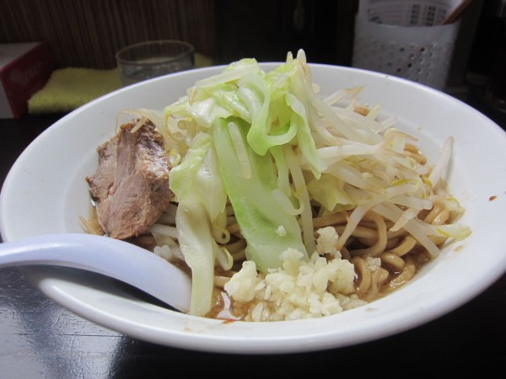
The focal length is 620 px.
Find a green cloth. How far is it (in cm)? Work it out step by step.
Position in the image: (80, 87)
Opposite edges: (28, 102), (212, 60)
Apparent size = √((212 − 28)² + (102 − 60)²) = 189 px
Actual size ≈ 16.3 cm
Depth = focal length × actual size ÷ apparent size = 620 × 16.3 ÷ 189 = 53.5 cm
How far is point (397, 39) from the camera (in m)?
0.47
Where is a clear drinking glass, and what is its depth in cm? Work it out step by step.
Position in the image: (153, 60)
Opposite edges: (118, 66), (194, 50)
Apparent size = √((194 − 118)² + (66 − 50)²) = 78 px
Actual size ≈ 6.5 cm
Depth = focal length × actual size ÷ apparent size = 620 × 6.5 ÷ 78 = 51.7 cm
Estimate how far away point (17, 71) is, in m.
0.52
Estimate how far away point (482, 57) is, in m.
0.54
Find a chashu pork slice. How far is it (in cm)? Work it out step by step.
Position in the image: (131, 181)
Opposite edges: (121, 238), (146, 121)
Apparent size = √((146 − 121)² + (238 − 121)²) = 120 px
Actual size ≈ 6.5 cm
Depth = focal length × actual size ÷ apparent size = 620 × 6.5 ÷ 120 = 33.6 cm
